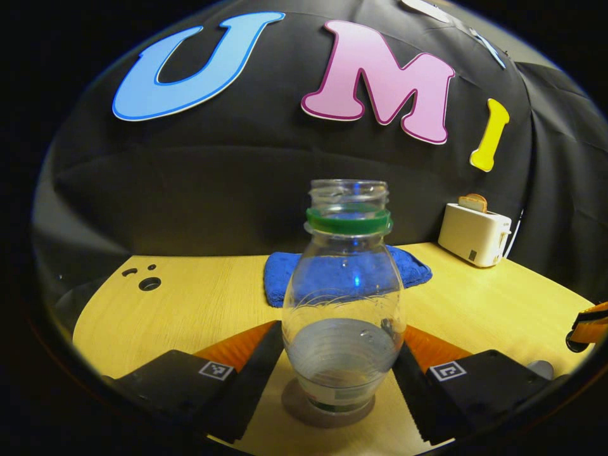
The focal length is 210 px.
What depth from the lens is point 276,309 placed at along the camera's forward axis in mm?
278

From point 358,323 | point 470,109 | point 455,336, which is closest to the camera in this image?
point 358,323

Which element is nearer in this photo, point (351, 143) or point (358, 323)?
point (358, 323)

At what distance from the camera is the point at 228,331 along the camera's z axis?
8.98 inches

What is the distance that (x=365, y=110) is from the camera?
29.6cm

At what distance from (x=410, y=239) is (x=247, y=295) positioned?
416mm

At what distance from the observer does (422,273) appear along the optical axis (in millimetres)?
324

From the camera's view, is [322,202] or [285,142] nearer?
[322,202]

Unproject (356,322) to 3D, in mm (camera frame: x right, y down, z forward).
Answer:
(23, 50, 82)

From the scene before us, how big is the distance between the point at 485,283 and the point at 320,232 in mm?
454

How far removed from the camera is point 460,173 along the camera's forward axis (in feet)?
1.215

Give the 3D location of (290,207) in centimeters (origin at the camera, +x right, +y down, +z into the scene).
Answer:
(-2.6, -4.3, 36.9)

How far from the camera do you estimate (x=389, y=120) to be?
1.006 ft

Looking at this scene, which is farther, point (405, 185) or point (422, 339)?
point (405, 185)

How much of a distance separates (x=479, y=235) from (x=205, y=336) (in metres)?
0.543

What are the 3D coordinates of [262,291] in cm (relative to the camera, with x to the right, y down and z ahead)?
(-7.1, 11.7, 31.7)

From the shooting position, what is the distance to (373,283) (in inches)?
3.29

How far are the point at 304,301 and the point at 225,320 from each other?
0.222 meters

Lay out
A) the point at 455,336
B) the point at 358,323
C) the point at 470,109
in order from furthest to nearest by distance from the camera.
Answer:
the point at 470,109
the point at 455,336
the point at 358,323

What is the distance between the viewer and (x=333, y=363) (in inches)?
3.21

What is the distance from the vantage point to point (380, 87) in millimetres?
270

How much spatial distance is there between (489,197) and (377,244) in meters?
0.553

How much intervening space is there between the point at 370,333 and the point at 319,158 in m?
0.319
